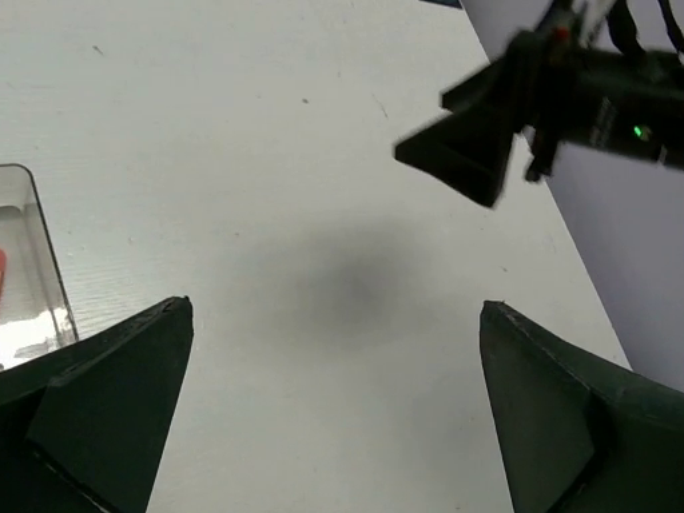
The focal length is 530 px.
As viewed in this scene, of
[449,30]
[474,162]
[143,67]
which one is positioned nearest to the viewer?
[474,162]

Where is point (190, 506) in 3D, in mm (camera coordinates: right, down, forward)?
(-105, 174, 367)

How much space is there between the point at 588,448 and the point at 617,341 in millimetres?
750

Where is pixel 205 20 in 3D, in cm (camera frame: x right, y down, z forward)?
(-13.9, -23.9, 52.9)

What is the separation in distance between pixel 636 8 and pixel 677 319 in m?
0.432

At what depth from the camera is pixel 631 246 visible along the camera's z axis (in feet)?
2.465

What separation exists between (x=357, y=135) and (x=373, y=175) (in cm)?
5.1

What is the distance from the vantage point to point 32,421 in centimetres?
7.8

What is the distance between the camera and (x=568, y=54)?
0.847 feet

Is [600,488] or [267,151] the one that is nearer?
[600,488]

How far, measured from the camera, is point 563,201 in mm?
819

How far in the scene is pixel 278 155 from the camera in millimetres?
519

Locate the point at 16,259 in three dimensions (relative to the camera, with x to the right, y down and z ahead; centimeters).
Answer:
(-22.4, 0.2, 36.3)

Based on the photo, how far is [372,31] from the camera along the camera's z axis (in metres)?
0.675

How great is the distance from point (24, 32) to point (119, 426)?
437mm

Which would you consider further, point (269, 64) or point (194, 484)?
point (269, 64)

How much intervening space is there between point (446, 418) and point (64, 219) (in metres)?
0.383

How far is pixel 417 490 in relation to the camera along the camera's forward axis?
0.469m

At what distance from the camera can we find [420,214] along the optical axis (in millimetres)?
601

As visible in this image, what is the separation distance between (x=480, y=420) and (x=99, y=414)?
500mm

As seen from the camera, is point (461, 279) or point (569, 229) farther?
point (569, 229)

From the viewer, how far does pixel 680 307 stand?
28.16 inches

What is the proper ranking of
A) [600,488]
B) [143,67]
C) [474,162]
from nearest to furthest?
[600,488] < [474,162] < [143,67]
